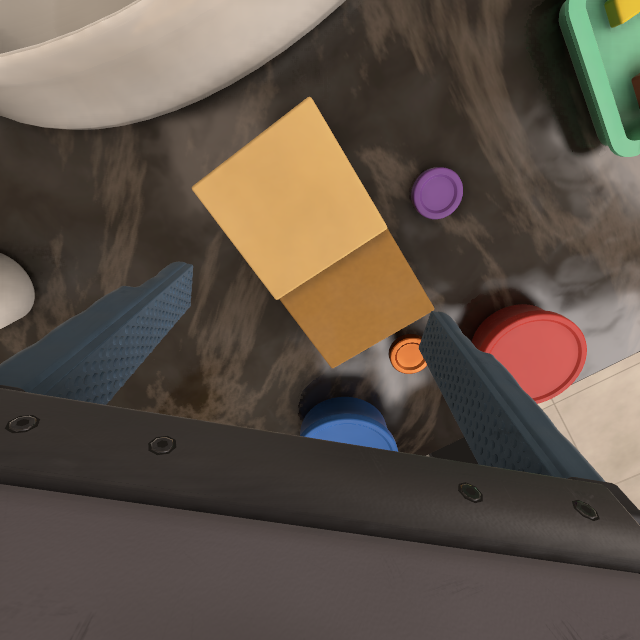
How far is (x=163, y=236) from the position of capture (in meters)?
0.333

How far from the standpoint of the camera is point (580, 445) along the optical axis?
141.8 cm

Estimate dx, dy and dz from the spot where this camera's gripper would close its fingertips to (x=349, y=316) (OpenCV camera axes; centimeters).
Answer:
(2.9, 0.4, 10.2)

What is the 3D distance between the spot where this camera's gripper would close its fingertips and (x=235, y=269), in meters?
0.160

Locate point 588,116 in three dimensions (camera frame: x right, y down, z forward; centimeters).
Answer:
(21.0, -15.9, 29.8)

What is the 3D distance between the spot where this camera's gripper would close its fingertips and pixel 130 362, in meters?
0.097

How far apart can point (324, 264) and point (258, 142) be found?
0.093 meters

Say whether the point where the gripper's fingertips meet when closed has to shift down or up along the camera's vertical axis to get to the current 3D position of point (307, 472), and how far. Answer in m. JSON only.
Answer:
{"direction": "down", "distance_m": 0.034}

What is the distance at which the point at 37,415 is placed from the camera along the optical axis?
69 mm

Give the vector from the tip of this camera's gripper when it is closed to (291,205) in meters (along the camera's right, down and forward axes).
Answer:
(-0.015, -0.074, 0.058)

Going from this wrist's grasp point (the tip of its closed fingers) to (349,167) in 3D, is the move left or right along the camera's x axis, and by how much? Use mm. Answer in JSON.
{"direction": "right", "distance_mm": 25}

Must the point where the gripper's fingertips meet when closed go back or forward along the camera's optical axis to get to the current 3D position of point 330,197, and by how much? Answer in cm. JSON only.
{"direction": "forward", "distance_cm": 5.6}

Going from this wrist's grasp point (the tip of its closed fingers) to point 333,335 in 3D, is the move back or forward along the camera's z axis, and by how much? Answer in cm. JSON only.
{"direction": "forward", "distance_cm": 10.8}

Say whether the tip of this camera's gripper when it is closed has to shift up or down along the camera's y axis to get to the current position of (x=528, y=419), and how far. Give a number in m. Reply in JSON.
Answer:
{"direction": "down", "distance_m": 0.039}

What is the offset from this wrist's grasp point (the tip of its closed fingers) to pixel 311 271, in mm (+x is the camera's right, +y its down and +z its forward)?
(-2, -30, 77)

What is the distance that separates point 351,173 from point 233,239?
9.5cm

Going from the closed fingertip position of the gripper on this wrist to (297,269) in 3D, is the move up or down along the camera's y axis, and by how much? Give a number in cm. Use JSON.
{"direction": "up", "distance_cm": 3.1}

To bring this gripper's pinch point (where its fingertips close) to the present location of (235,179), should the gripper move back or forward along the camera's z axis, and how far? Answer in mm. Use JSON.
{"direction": "forward", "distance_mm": 52}

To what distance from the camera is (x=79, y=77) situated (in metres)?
0.214

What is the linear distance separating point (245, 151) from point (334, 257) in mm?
93
